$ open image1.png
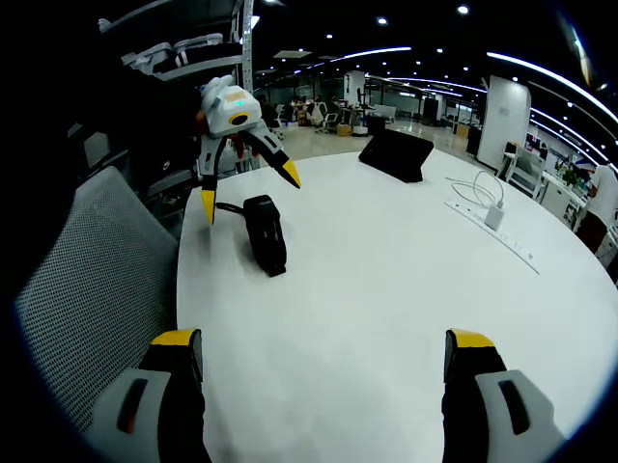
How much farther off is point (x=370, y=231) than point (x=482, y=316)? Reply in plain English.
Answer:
Along the optical axis, point (x=370, y=231) is offset behind point (x=482, y=316) by 148 millimetres.
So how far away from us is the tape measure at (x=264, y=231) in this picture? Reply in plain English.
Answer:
The range from the camera to the tape measure at (x=264, y=231) is 254 millimetres.
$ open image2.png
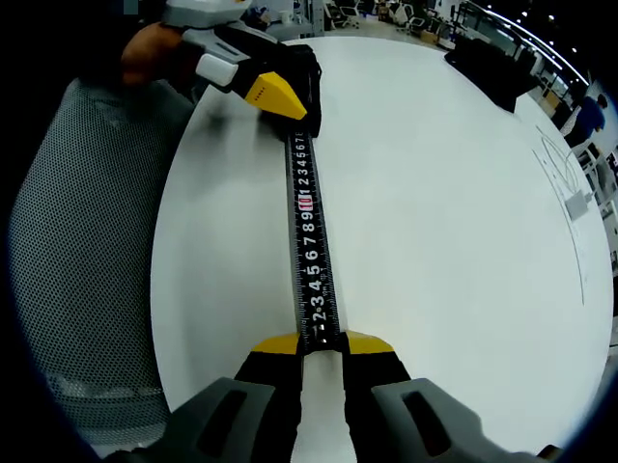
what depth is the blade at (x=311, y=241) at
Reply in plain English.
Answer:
The blade at (x=311, y=241) sits 132 millimetres from the camera.
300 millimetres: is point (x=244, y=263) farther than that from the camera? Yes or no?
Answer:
no
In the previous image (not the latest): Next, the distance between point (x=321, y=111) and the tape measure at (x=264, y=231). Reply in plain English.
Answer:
The actual distance between point (x=321, y=111) and the tape measure at (x=264, y=231) is close to 5349 millimetres.
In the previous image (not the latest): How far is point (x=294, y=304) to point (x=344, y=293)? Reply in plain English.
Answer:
Point (x=294, y=304) and point (x=344, y=293) sit about 62 millimetres from each other.
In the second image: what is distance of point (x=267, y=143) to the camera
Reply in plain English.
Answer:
Relative to the camera, point (x=267, y=143) sits at a depth of 185 millimetres.
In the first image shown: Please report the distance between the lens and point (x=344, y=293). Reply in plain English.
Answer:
From where the picture was taken, point (x=344, y=293) is about 247 millimetres away.
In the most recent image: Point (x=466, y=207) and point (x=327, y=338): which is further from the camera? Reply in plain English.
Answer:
Of point (x=466, y=207) and point (x=327, y=338), the camera is farther from point (x=466, y=207).
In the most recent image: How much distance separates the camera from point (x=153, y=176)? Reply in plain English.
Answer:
The range from the camera to point (x=153, y=176) is 173 millimetres.
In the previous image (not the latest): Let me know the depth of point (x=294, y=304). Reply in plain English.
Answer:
The scene depth at point (x=294, y=304) is 236 millimetres.
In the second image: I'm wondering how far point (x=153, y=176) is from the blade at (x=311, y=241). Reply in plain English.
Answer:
The vector from the blade at (x=311, y=241) to point (x=153, y=176) has a length of 203 millimetres.
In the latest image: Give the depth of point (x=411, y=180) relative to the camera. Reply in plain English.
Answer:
The range from the camera to point (x=411, y=180) is 163 millimetres.
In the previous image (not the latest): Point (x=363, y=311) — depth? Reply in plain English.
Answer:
Measured from the camera, point (x=363, y=311) is 226 millimetres away.
